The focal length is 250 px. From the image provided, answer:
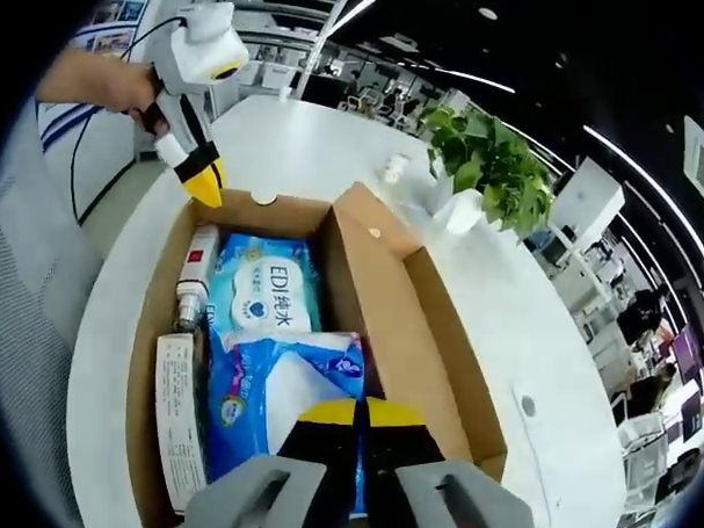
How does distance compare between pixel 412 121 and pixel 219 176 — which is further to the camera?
pixel 412 121

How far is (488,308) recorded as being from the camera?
0.407 metres

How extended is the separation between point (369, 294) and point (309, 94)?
2.636m

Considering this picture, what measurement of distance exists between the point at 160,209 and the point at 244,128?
1.507 ft

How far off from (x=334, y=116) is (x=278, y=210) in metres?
1.141

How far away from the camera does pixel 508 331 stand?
1.257ft

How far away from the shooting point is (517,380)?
30.2 cm

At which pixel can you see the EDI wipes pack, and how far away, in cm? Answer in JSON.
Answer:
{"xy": [267, 295], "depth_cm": 22.0}

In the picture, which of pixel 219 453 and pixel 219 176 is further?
pixel 219 176

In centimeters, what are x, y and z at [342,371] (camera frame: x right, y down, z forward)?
(-0.5, 5.6, 12.0)

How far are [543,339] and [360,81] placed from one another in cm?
659.6

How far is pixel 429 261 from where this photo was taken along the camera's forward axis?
32.6 centimetres

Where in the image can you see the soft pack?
[284,390]

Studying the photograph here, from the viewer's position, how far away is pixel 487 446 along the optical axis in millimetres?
173

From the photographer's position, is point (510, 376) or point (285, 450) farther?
point (510, 376)

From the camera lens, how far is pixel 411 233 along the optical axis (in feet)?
1.091

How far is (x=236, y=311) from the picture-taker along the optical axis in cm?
19.6

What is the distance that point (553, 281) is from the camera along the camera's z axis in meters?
2.266

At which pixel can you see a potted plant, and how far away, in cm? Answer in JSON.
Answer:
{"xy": [491, 170], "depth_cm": 42.0}

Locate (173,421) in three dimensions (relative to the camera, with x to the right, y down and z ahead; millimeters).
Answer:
(-107, 89, 92)
